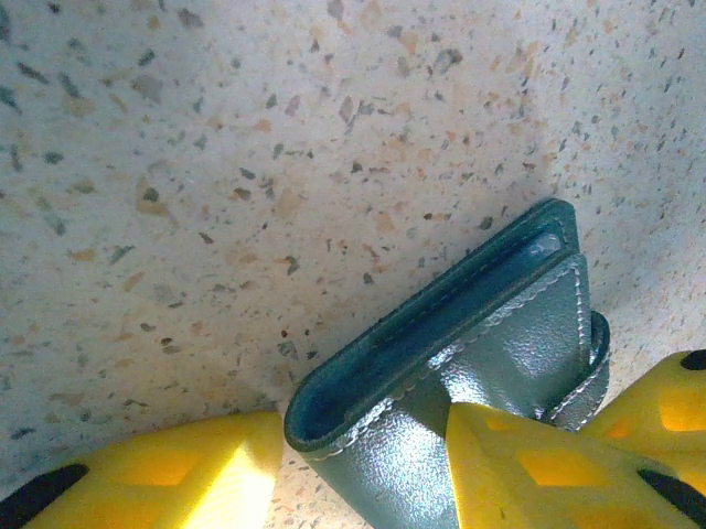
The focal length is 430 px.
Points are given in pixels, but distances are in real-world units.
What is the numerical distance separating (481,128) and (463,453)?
0.204 ft

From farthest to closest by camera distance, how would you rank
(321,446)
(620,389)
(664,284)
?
1. (620,389)
2. (664,284)
3. (321,446)

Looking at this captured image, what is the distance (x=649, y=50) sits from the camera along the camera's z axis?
0.098 meters

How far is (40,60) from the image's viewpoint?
0.048m

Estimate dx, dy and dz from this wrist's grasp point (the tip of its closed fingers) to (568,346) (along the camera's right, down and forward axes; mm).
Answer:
(49, -15, 7)

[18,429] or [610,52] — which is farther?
[610,52]

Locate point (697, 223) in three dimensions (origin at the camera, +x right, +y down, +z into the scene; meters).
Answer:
(0.119, -0.014, 0.147)

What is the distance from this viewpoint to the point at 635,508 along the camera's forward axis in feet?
0.178

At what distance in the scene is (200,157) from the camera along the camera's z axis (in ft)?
0.200

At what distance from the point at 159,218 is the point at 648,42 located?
0.110 metres

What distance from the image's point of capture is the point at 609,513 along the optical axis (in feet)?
0.183

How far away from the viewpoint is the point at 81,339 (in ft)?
0.209

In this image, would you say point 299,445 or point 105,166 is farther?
point 299,445

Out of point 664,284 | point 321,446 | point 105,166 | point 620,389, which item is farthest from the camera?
point 620,389

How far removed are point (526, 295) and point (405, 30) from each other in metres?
0.054

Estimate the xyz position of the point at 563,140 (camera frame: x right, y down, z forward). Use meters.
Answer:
(0.048, -0.028, 0.096)

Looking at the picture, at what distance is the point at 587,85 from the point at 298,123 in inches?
2.66

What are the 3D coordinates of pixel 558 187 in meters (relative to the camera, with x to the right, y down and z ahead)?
(0.049, -0.018, 0.103)

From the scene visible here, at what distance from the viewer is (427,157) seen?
8.0cm

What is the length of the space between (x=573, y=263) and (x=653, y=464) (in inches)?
1.55

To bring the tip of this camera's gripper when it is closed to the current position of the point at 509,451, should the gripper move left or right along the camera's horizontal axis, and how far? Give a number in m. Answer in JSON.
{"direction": "right", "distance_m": 0.023}

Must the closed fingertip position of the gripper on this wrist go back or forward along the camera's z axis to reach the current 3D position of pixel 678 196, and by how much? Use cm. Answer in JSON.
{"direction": "forward", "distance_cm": 4.0}

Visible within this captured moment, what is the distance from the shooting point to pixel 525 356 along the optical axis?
9.4 centimetres

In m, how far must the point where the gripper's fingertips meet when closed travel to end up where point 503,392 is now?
0.033

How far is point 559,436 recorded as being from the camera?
0.071 metres

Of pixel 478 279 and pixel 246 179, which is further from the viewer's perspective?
pixel 478 279
